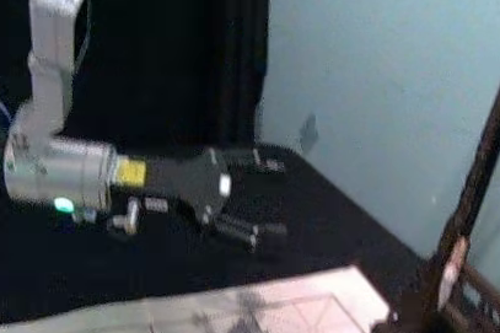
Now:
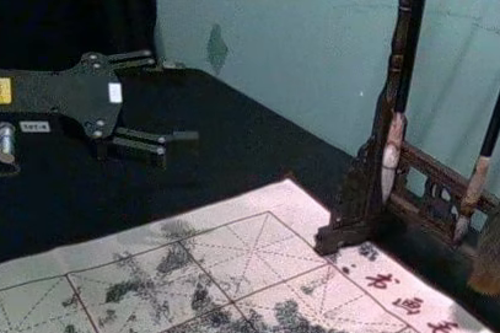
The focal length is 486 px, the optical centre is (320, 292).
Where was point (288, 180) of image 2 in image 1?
[353, 267]
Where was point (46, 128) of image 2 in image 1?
[164, 207]
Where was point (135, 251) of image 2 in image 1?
[211, 314]
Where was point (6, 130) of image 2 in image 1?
[134, 204]
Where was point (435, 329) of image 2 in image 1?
out of view
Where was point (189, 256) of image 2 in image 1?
[257, 326]
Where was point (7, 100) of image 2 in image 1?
[141, 181]
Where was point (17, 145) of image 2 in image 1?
[140, 218]
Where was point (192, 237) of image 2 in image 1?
[261, 309]
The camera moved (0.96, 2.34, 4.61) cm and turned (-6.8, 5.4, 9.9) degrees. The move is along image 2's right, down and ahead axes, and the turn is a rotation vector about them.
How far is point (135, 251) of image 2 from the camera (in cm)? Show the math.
Same point in image 1: (211, 314)
Lens distortion: small
Without the rotation = (211, 314) rotated by (6.8, -5.4, -9.9) degrees = (163, 279)
Parallax in x = 163 - 135 = 28 px
Pixels from centre = 163 - 320 = -157 px
Depth = (focal length · move right - pixels from centre · move ahead) / parallax = (486 · 0.96 - (-157) · 4.61) / 28 = (466.56 - (-723.77)) / 28 = 1190.33 / 28 = 42.5 cm
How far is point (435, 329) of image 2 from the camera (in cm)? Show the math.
Same point in image 1: out of view, so can't triangulate
Estimated depth ≈ 37.2 cm
